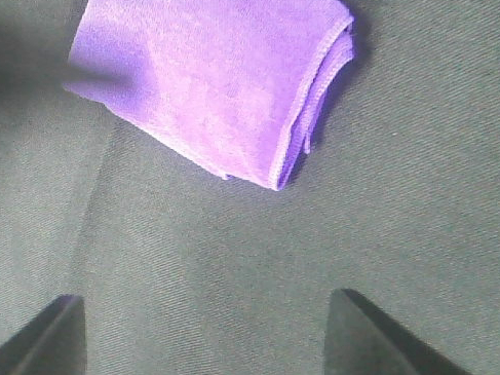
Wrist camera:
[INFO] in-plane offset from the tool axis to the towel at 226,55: right: 2 cm, up: 4 cm
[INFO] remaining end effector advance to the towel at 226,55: 22 cm
